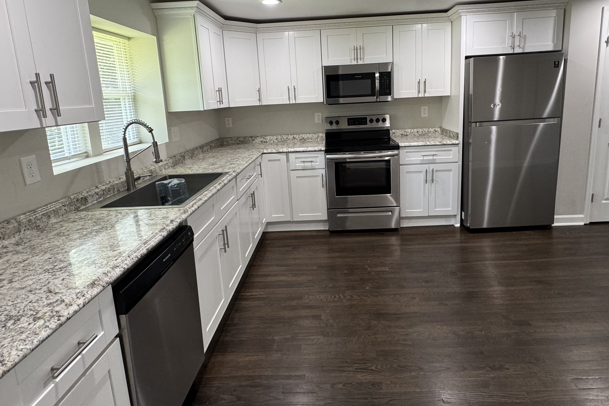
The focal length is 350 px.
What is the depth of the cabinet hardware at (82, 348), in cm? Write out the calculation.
Opposite edges: (52, 377), (98, 333)
Actual span ~ 17.2 cm
Apparent span = sqrt((98 - 52)**2 + (377 - 333)**2) = 64 px
Depth = focal length * actual span / apparent span = 350 * 17.2 / 64 = 94.1 cm
